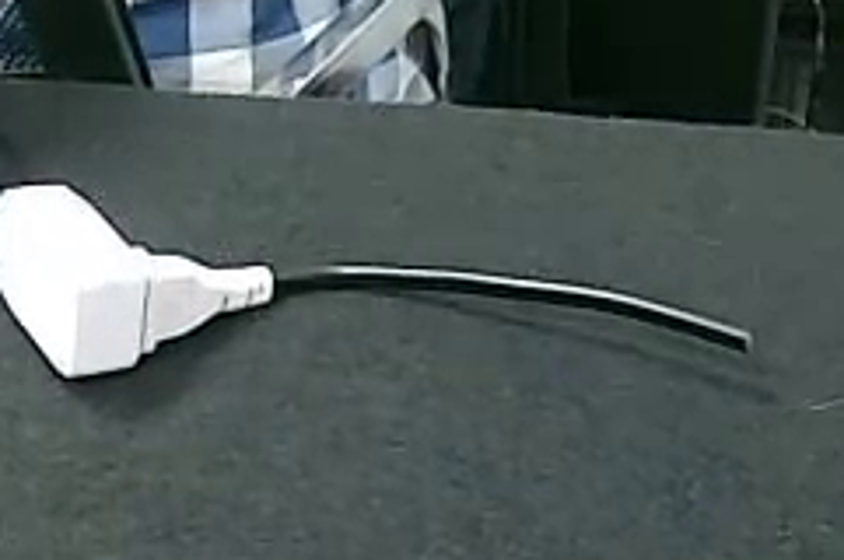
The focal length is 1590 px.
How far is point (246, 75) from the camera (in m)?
0.83
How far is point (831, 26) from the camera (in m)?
1.76
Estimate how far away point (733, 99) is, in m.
1.69
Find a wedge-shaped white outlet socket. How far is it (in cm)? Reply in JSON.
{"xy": [78, 285], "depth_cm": 35.2}
